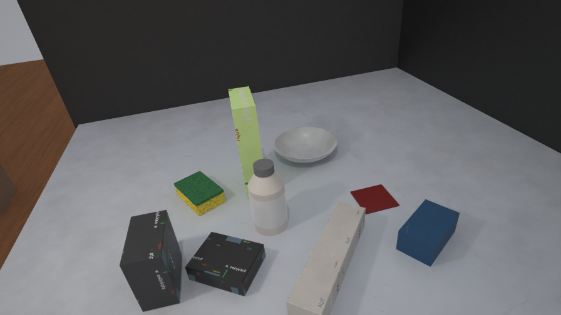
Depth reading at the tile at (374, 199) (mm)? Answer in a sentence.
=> Along the camera's viewing axis, the tile at (374, 199) is 579 mm out.
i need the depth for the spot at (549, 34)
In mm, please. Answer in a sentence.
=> The distance between the lens and the spot at (549, 34) is 623 mm.
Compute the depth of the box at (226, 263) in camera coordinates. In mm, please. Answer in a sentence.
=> The range from the camera to the box at (226, 263) is 458 mm.
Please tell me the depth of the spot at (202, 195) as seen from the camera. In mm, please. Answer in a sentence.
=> The distance between the camera and the spot at (202, 195) comes out to 587 mm.
